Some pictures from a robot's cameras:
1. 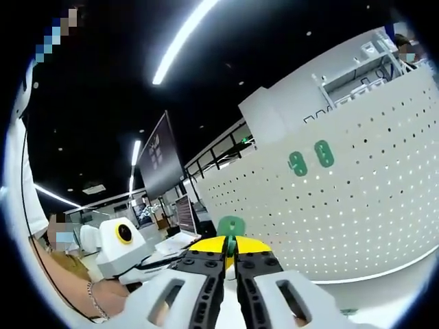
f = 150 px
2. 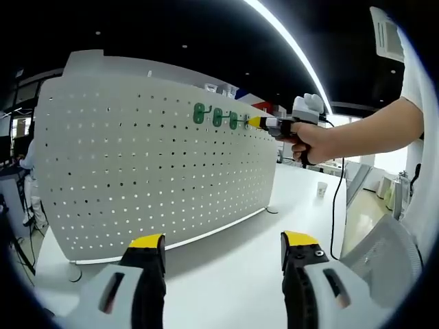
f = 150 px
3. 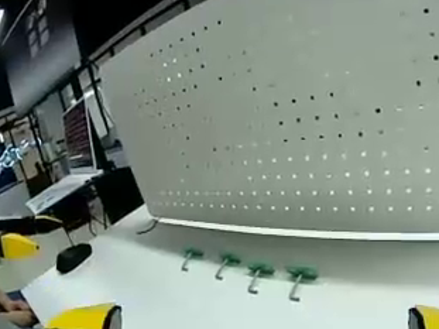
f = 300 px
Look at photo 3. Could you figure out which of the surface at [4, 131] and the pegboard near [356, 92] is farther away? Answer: The surface at [4, 131].
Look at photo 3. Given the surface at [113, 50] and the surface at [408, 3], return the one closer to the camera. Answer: The surface at [408, 3].
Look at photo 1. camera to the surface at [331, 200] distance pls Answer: 0.20 meters.
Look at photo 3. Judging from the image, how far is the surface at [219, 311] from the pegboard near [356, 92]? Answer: 0.31 meters.
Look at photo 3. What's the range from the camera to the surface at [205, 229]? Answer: 0.57 meters.
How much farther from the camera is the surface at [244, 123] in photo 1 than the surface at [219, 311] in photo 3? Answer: 3.34 meters.
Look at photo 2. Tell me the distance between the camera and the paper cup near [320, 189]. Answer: 0.74 meters.
